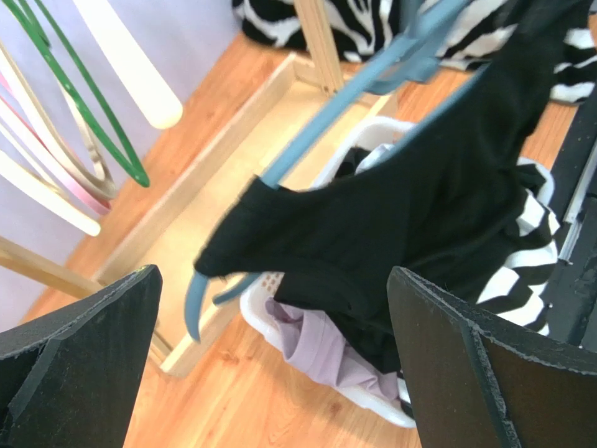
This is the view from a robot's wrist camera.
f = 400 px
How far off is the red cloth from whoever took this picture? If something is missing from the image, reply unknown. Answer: unknown
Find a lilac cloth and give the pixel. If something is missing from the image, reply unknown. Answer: [330, 350]
